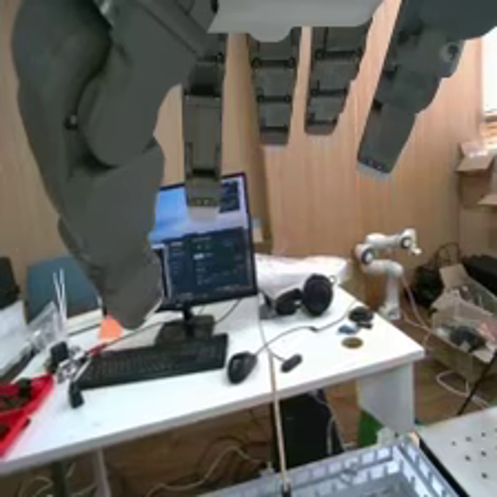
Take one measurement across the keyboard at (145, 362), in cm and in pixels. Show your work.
True size ~ 42.5 cm
Endpoints: (85, 372), (224, 351)
Size in the image = sqrt((224 - 85)**2 + (372 - 351)**2) = 141 px
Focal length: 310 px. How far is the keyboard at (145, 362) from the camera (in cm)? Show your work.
Depth = focal length * true size / size in the image = 310 * 42.5 / 141 = 93.4 cm
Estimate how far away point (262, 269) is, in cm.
115.6
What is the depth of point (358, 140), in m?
2.651
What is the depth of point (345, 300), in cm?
112.1
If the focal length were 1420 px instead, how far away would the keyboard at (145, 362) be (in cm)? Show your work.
Depth = focal length * true size / size in the image = 1420 * 42.5 / 141 = 428.0 cm
